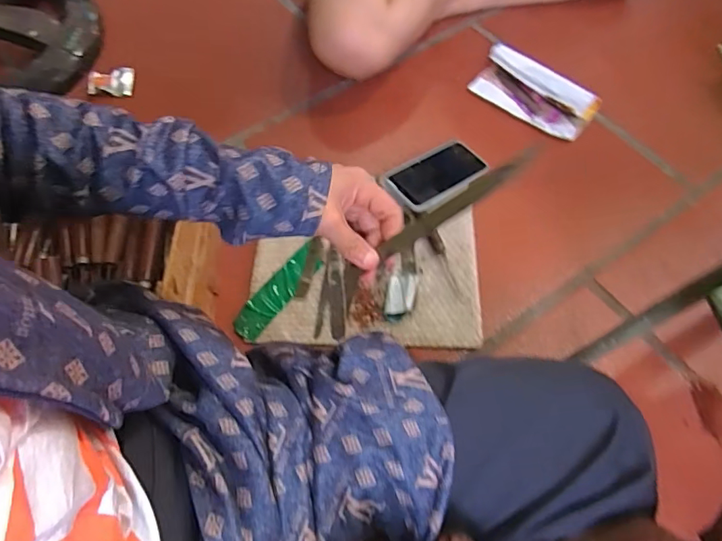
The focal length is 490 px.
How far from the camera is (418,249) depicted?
2.252 ft

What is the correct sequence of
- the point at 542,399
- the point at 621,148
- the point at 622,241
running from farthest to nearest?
the point at 621,148, the point at 622,241, the point at 542,399

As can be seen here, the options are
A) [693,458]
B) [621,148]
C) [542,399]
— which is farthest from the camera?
[621,148]

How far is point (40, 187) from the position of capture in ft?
1.069

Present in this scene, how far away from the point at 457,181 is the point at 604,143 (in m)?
0.244

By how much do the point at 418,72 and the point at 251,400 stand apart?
0.711 metres

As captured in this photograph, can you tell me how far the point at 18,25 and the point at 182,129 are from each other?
2.534ft

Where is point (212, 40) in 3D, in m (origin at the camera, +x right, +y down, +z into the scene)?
(-0.311, -0.482, 1.030)

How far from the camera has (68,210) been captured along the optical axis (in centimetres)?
34.8

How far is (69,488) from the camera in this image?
0.634ft

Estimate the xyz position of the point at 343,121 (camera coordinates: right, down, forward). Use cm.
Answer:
(-3.0, -25.7, 85.2)

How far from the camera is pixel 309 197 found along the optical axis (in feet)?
1.141

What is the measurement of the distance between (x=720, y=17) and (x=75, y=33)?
3.634ft

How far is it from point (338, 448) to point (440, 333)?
31.7 cm

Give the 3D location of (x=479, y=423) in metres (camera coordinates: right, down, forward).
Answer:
(0.089, 0.115, 0.370)

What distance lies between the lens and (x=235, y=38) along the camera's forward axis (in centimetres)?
102.0

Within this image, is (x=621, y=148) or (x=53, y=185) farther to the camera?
(x=621, y=148)

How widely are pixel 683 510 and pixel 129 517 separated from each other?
1.718 ft

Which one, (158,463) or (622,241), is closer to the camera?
(158,463)

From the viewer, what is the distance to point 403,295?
2.080ft

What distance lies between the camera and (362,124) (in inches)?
33.32

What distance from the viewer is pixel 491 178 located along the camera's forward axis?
362 millimetres

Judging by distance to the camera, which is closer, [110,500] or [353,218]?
[110,500]
